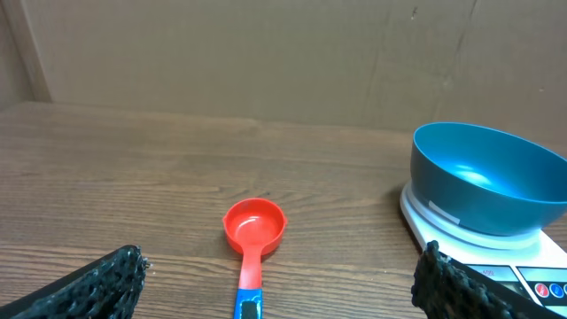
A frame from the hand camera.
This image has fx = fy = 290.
(1) Tell me whether the jaws would still fall short of the blue bowl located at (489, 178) once pushed 140 millimeters along their axis. True or false?
Solution: true
(2) What's the horizontal offset of the blue bowl from the tool tip in this view?
Solution: Just about 273 millimeters to the right.
(3) Which do the jaws come closer to, the red scoop or the white scale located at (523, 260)?
Solution: the red scoop
